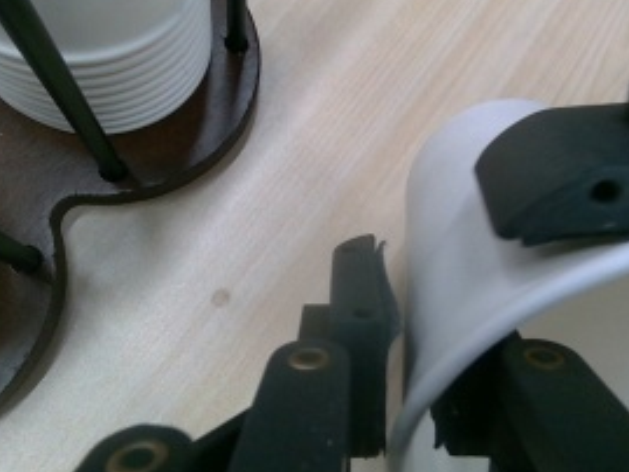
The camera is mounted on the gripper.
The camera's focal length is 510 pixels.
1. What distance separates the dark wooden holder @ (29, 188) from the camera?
16.7 cm
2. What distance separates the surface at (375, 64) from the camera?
21.1 cm
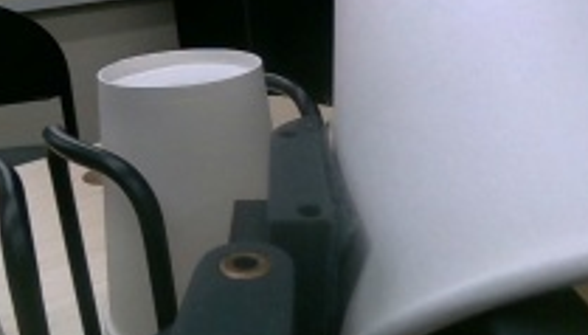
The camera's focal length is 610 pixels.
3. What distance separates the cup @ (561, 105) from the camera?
7.0 cm
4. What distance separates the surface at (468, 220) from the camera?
6.9 cm
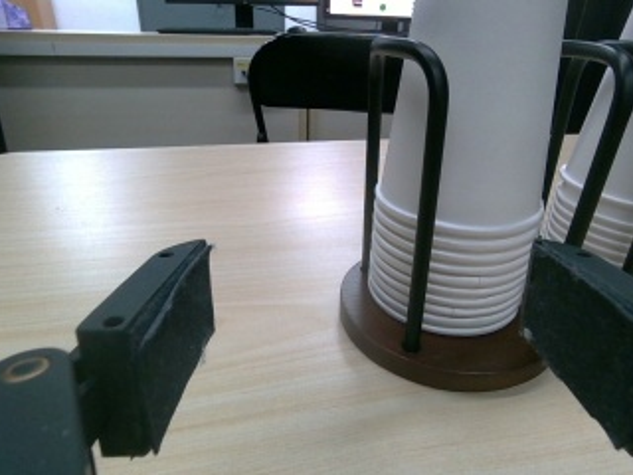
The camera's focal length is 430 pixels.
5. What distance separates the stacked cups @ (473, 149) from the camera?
15.8 cm
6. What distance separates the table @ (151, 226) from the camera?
31.4 cm
